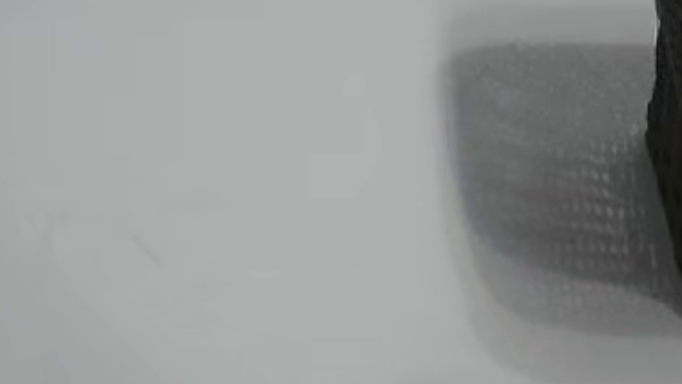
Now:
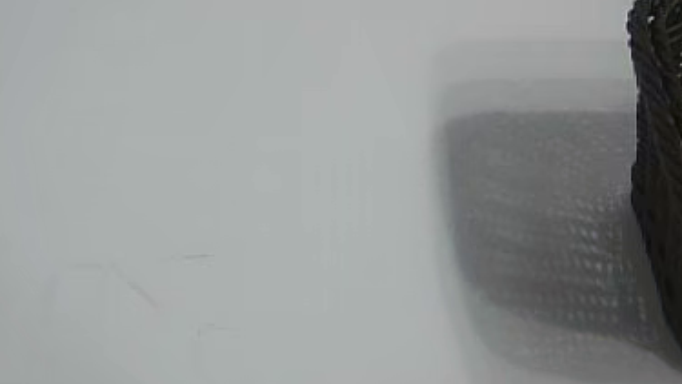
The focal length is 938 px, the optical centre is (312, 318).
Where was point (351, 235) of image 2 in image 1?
[353, 178]
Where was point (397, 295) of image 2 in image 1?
[400, 242]
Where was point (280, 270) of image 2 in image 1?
[279, 215]
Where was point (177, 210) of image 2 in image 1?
[171, 150]
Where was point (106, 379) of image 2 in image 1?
[99, 330]
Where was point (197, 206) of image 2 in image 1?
[192, 146]
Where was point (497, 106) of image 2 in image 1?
[507, 37]
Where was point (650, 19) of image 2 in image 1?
out of view
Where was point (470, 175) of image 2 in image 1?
[477, 113]
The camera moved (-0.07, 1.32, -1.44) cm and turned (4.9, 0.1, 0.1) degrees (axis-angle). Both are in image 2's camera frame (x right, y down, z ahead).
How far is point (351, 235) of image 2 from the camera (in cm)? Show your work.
Match in image 1: (353, 178)
Lens distortion: small
Corrected for the turn = (353, 178) rotated by (-4.9, -0.1, -0.1) degrees = (351, 259)
Disparity in y = 259 − 235 = 24 px
Pixels from centre = 259 − 318 = -59 px
Depth = (focal length × move down − pixels from centre × move ahead) / disparity = (938 × 1.32 − (-59) × (-1.44)) / 24 = (1238.16 − 84.96) / 24 = 1153.2 / 24 = 48.1 cm
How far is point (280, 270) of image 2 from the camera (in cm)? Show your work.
Match in image 1: (279, 215)
Lens distortion: small
Corrected for the turn = (279, 215) rotated by (-4.9, -0.1, -0.1) degrees = (277, 296)
Disparity in y = 296 − 270 = 26 px
Pixels from centre = 296 − 318 = -22 px
Depth = (focal length × move down − pixels from centre × move ahead) / disparity = (938 × 1.32 − (-22) × (-1.44)) / 26 = (1238.16 − 31.68) / 26 = 1206.48 / 26 = 46.4 cm
